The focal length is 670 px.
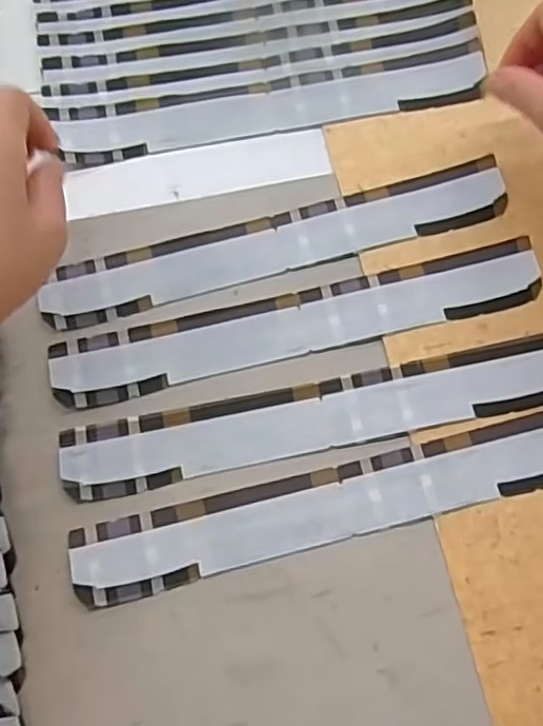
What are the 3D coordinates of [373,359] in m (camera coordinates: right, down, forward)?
(0.053, -0.002, 0.347)

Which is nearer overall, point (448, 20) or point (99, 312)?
point (99, 312)

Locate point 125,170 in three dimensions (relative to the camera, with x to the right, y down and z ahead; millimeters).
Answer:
(-83, -110, 377)

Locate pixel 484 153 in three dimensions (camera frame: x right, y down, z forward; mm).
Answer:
(123, -120, 372)

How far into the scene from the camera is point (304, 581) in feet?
1.05

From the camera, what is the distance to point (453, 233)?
0.36 meters

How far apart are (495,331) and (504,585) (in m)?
0.13

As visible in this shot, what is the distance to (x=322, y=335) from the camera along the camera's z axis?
1.155 feet

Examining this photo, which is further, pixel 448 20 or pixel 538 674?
pixel 448 20

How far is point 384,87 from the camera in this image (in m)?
0.39

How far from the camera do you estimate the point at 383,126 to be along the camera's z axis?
1.258 feet

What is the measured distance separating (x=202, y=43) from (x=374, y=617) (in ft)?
1.10

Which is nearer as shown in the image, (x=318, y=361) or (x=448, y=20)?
(x=318, y=361)

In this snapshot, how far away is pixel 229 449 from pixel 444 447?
108mm

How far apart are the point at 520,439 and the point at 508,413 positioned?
0.01 m

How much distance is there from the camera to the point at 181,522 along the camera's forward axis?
0.33 meters

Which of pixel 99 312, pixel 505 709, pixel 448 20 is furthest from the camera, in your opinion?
pixel 448 20

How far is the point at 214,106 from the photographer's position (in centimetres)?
38.6

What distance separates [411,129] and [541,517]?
0.745ft

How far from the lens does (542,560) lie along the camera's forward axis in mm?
321

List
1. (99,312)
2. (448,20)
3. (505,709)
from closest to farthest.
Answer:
1. (505,709)
2. (99,312)
3. (448,20)

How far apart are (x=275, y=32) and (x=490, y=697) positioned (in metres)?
0.37

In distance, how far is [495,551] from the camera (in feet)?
1.06
